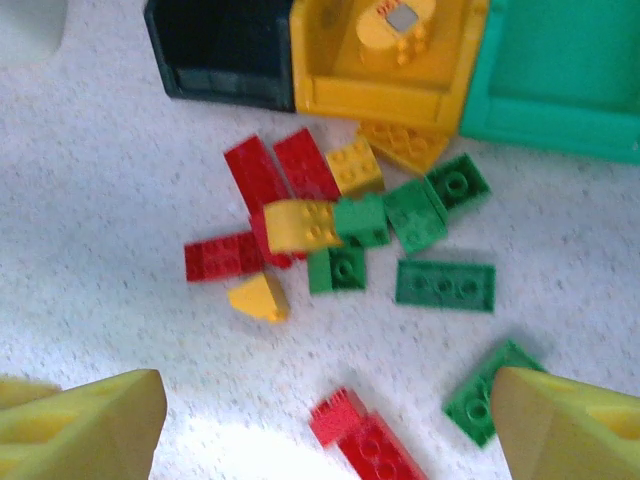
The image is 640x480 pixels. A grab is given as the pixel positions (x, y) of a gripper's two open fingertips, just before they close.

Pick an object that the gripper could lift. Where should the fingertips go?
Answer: [[439, 325], [444, 249]]

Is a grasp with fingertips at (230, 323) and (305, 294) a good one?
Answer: Yes

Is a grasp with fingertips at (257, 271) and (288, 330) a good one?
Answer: Yes

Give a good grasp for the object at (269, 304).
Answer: [[262, 269], [275, 333]]

